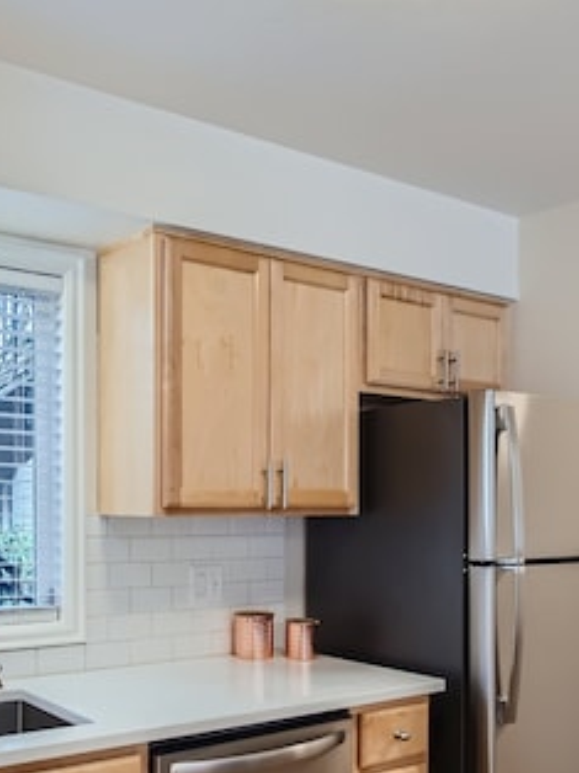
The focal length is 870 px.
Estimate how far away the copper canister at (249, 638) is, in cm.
285.2
